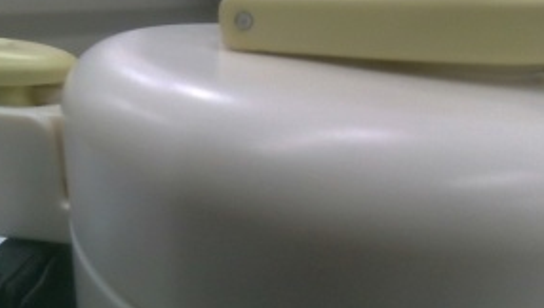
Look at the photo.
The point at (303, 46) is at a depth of 6.4 cm.
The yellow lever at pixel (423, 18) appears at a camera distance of 5.8 cm.
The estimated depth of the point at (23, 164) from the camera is 6.7 cm.
